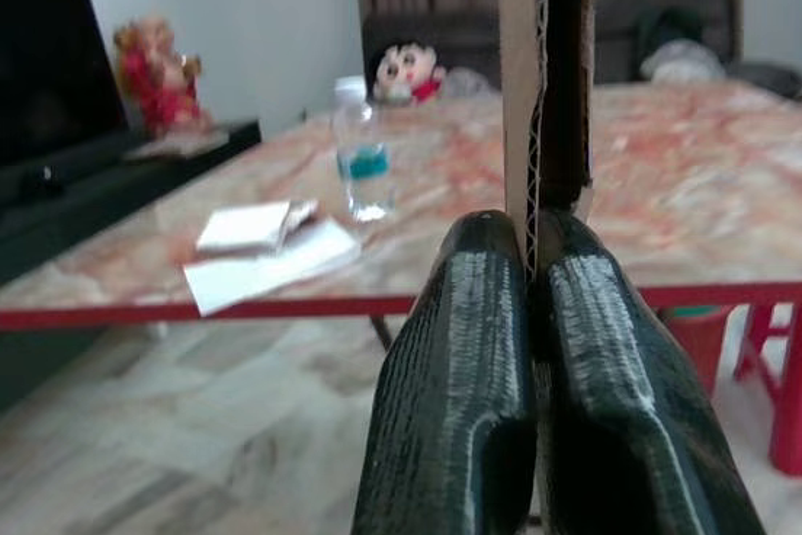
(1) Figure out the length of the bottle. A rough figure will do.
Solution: 5 inches
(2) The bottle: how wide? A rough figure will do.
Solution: 2 inches
